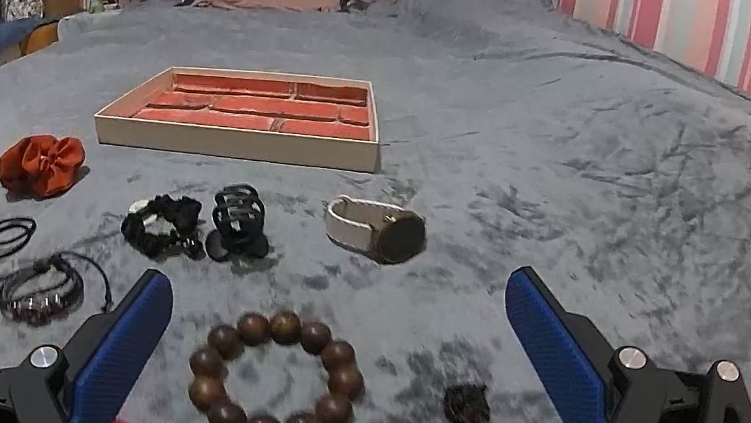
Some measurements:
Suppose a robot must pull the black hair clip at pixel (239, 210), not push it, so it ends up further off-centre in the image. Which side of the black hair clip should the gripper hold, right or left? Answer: left
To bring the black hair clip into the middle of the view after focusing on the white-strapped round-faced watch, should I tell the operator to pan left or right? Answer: left
